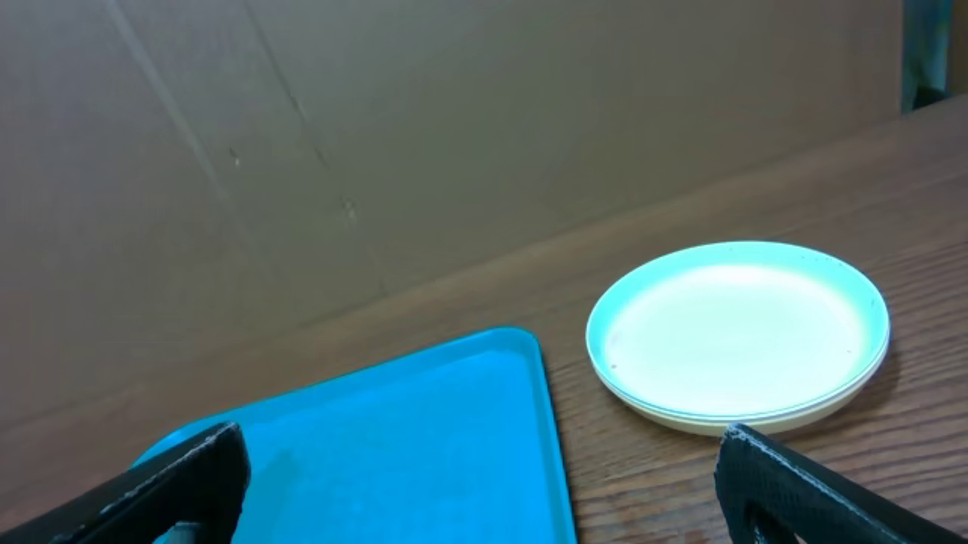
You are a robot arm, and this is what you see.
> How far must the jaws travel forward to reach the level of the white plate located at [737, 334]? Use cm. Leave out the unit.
22.9
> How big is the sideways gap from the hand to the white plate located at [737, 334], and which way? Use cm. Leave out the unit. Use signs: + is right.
18.3
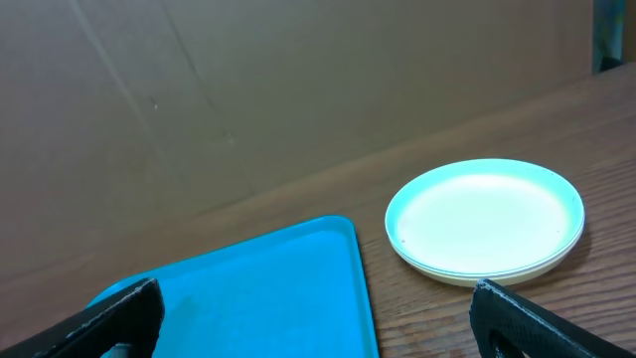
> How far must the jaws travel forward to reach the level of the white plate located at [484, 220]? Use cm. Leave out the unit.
22.8
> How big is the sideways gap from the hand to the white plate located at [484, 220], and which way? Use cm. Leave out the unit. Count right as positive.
18.3
